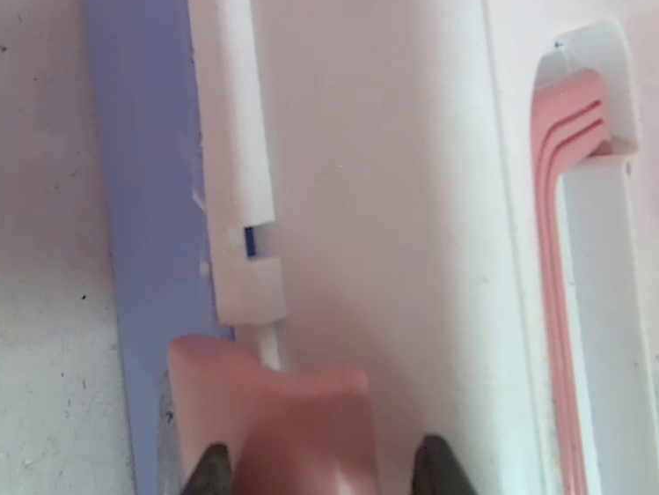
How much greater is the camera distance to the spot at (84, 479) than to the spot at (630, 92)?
0.033 m
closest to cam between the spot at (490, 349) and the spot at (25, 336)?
the spot at (490, 349)
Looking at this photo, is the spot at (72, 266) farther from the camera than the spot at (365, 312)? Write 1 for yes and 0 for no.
1
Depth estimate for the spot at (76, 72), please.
0.172 m
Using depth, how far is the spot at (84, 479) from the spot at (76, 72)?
0.111 m
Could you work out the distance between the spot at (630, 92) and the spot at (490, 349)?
0.090 m
